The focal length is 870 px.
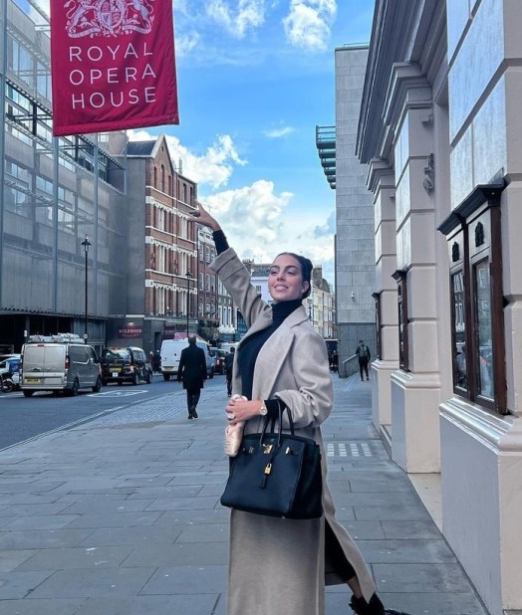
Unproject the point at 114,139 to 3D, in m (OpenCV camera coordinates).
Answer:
(-10.72, -12.25, 62.41)

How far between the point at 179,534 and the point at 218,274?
127 inches

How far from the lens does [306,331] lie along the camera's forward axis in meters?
3.56

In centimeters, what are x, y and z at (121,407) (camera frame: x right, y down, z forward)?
(-357, 254, 2218)

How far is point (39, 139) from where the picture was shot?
46.8 metres

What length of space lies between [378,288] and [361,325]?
22.1 meters

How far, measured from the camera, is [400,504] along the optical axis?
7715 mm

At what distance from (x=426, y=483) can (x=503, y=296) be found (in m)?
4.47

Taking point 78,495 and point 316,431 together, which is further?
point 78,495

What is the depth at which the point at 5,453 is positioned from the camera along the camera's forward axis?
12389mm

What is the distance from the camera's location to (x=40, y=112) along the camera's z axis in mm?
48345

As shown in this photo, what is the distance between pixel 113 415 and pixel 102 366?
18.3 m

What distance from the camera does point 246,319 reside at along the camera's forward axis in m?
4.06

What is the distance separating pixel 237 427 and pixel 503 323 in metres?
1.69

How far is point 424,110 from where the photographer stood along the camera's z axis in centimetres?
895

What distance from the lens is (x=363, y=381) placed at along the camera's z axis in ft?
110

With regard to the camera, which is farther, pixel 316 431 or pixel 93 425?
pixel 93 425

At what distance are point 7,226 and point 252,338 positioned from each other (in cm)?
4114

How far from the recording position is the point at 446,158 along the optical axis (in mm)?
8471

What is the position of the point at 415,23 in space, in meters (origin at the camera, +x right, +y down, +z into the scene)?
(1.47, -2.69, 8.10)

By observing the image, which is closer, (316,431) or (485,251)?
(316,431)

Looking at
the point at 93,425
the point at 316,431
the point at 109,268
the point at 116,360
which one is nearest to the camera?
the point at 316,431

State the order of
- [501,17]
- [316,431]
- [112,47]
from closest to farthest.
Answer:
[316,431]
[501,17]
[112,47]
